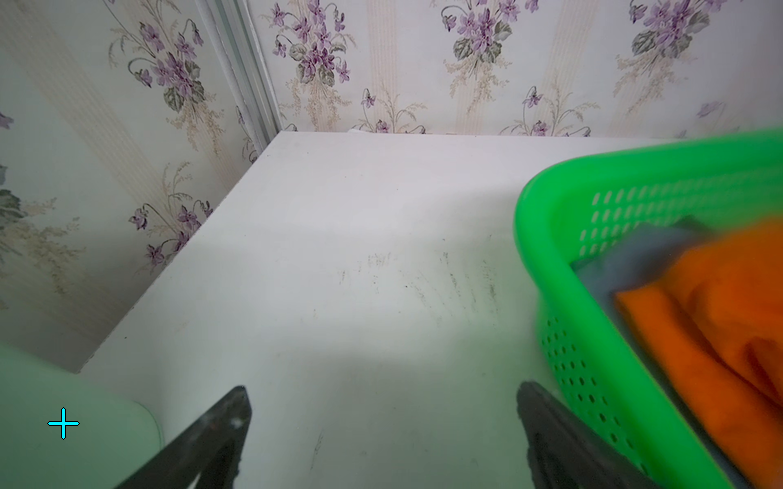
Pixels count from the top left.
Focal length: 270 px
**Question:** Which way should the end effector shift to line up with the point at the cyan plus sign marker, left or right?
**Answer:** left

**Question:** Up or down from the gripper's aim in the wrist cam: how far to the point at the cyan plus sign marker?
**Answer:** 33 millimetres down

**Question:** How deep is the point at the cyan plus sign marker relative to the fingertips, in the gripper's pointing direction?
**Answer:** ~11 millimetres

